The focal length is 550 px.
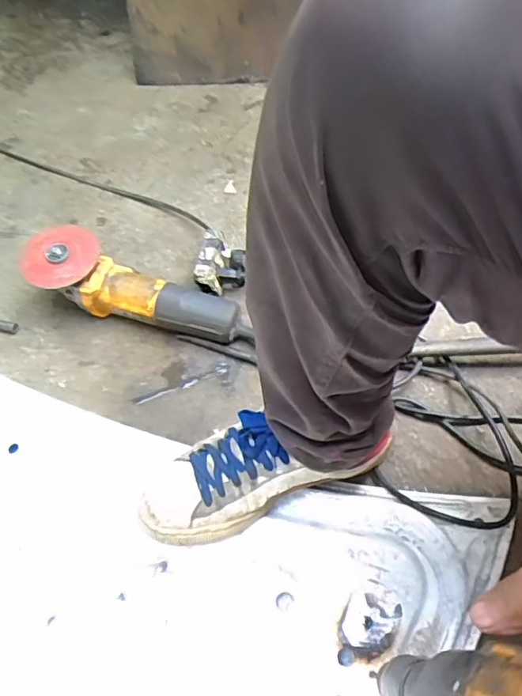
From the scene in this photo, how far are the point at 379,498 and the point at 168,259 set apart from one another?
1.521 feet

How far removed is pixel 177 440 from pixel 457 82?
1.770 ft

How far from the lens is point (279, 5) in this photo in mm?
1075

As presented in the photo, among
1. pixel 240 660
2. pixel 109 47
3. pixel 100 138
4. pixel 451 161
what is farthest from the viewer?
pixel 109 47

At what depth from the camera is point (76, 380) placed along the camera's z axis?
0.72 m

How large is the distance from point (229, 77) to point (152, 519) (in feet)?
2.80

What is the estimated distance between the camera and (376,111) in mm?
212

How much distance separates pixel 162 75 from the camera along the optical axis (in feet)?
3.48

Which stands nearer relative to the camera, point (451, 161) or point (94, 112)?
point (451, 161)

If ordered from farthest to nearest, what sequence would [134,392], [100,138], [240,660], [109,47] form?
[109,47]
[100,138]
[134,392]
[240,660]

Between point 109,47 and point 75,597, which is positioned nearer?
point 75,597

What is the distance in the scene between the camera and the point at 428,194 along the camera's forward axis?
0.23m

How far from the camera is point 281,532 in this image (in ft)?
1.87

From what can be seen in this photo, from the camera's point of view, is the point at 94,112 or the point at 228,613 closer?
the point at 228,613

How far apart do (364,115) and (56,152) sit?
0.92 metres

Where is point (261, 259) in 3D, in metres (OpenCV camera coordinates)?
(0.000, -0.057, 0.354)

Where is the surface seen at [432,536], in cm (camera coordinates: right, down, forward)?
(17.5, 19.2, 55.9)

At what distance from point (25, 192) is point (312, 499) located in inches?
28.28

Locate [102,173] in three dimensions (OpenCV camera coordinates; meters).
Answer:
(-0.276, -0.304, 0.954)

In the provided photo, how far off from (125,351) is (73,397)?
91mm

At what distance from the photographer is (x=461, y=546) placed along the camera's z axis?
1.810 ft

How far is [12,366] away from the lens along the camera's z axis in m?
0.75

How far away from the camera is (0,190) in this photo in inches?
37.31
